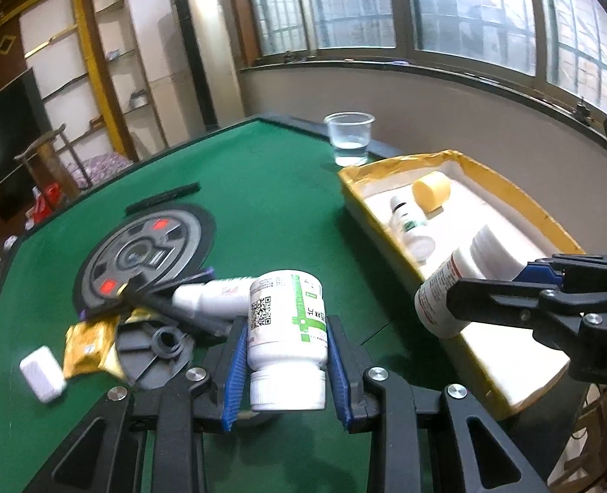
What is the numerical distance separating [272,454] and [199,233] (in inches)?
10.24

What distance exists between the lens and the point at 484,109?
69.6cm

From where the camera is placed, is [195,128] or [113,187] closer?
[113,187]

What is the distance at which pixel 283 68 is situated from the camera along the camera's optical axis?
140.4cm

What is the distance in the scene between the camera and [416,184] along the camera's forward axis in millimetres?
284

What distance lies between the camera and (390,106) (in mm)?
1032

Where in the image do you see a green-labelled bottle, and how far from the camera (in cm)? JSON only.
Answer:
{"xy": [286, 316], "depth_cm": 9.5}

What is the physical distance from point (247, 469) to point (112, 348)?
0.15 metres

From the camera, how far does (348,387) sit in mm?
72

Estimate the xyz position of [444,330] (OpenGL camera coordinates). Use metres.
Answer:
(0.072, -0.042, -0.118)

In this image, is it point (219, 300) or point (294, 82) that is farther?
point (294, 82)

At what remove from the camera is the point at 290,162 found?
0.45 meters

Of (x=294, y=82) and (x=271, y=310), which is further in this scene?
(x=294, y=82)

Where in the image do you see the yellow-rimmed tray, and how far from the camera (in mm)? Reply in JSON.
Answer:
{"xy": [464, 159], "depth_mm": 310}

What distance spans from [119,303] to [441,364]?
270 millimetres

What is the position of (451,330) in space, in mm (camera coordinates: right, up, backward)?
(75, -41, -116)

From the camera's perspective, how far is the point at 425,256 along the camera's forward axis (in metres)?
0.23

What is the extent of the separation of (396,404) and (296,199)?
31.3cm

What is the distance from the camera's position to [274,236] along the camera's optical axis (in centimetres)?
29.8
